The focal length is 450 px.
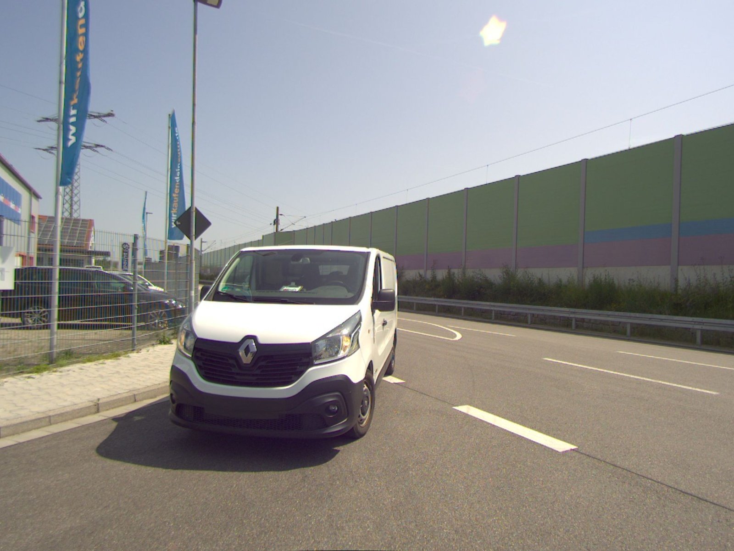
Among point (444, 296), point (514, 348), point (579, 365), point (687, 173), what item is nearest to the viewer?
point (579, 365)

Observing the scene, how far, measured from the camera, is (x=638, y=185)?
18.1 metres

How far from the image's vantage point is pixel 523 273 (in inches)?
896

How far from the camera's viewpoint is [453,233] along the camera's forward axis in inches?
1082

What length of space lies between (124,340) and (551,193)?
19.2m

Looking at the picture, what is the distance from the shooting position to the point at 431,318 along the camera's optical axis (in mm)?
17216

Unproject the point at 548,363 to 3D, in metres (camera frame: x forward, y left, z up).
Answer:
(8.28, -3.28, -1.53)

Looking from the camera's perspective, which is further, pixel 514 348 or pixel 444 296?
pixel 444 296

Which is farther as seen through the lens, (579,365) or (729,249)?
(729,249)

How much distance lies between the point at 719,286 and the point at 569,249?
592 centimetres

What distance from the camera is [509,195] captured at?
23.8m

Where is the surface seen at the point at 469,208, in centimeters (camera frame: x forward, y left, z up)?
(2638, -589, 373)

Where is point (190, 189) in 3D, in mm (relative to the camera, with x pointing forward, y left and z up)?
(10052, 3992, 1856)

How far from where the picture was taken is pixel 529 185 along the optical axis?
22.7 metres

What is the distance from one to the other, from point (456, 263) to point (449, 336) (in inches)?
559

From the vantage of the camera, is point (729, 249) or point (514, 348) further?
point (729, 249)

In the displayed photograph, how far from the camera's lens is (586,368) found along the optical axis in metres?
7.89

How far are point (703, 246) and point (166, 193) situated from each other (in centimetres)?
2025

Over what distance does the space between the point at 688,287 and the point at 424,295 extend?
38.5 ft

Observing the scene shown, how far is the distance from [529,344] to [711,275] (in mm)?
9616

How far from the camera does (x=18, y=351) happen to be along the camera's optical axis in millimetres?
7233

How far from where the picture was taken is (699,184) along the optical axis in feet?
53.5

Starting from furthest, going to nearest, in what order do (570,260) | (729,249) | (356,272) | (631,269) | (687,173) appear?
1. (570,260)
2. (631,269)
3. (687,173)
4. (729,249)
5. (356,272)
